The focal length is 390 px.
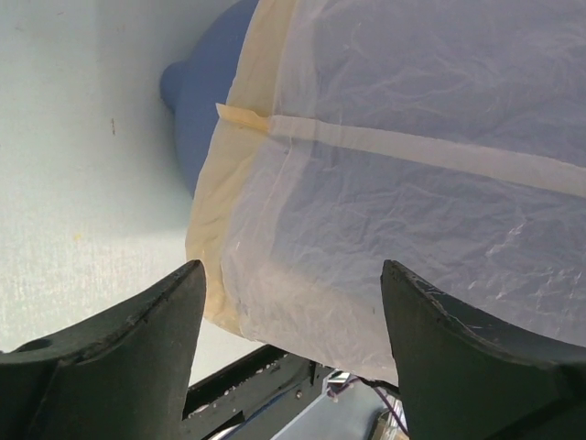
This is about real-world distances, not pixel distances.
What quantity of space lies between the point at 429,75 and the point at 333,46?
0.042 meters

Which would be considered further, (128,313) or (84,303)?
(84,303)

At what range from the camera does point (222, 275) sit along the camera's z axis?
7.84 inches

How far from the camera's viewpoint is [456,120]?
0.143 m

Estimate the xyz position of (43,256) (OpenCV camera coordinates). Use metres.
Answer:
(-0.152, 0.022, 0.239)

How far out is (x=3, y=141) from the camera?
209 mm

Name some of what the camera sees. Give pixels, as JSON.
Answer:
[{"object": "trash bin", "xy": [204, 96]}]

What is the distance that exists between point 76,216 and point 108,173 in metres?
0.034

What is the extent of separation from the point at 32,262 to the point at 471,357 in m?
0.249

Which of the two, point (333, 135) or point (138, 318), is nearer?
point (138, 318)

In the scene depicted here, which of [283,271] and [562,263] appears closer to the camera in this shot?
[562,263]

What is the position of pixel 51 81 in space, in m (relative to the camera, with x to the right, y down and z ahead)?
(-0.135, -0.078, 0.220)

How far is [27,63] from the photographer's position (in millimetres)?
209

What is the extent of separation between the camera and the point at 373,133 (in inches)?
6.27

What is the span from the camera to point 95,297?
273 millimetres

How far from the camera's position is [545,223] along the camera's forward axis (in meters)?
0.131

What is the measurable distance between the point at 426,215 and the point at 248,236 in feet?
0.271

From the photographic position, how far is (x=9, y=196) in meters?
0.218
